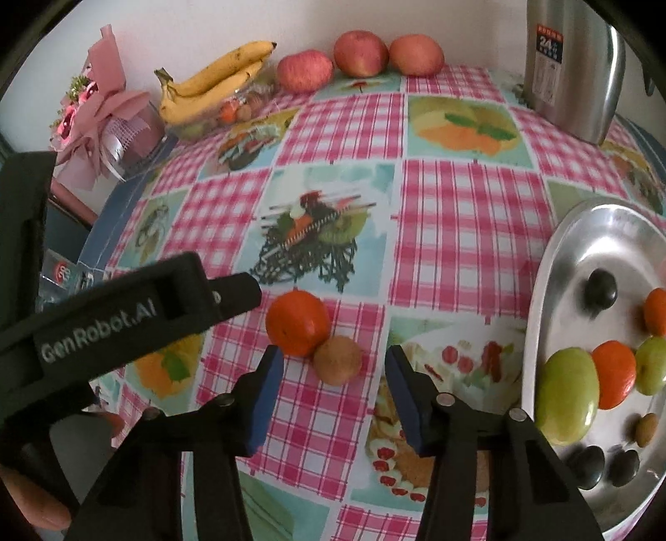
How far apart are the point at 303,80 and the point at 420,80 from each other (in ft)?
0.50

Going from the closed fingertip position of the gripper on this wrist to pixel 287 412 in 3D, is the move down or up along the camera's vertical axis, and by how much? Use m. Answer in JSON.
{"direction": "down", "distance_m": 0.041}

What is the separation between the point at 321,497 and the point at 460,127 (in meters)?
0.31

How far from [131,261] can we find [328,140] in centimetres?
28.7

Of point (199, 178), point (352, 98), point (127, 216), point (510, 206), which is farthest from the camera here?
point (127, 216)

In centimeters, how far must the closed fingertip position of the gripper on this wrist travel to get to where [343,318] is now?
3.0

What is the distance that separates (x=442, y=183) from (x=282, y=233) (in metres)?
0.13

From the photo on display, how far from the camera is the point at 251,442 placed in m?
0.06

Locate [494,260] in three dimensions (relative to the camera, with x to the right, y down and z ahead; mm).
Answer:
(102, -16, 137)

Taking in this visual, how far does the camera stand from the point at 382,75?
0.853 ft

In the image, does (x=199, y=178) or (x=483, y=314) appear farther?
(x=199, y=178)

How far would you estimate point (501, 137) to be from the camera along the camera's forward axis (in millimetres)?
165

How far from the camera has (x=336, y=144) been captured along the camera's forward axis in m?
0.21

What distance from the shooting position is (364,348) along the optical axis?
0.471 ft

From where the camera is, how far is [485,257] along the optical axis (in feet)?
0.46

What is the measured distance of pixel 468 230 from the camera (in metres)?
0.15

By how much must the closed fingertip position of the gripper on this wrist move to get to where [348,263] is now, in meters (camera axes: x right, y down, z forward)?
(0.009, -0.051, 0.037)

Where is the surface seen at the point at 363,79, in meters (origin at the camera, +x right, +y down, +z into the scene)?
(0.043, -0.289, 0.268)

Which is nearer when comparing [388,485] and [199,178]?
[388,485]

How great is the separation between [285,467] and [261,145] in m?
0.30

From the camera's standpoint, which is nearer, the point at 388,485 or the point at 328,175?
the point at 388,485

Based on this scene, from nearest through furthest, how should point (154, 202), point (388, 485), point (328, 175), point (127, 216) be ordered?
point (388, 485) → point (328, 175) → point (154, 202) → point (127, 216)

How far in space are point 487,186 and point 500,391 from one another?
143 mm

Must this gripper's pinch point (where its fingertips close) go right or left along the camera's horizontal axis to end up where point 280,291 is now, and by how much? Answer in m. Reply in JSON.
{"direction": "left", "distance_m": 0.037}

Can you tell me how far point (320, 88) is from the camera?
0.28 metres

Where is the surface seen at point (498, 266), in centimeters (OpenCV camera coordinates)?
(10.4, -1.2, 13.5)

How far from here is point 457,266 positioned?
14.3 cm
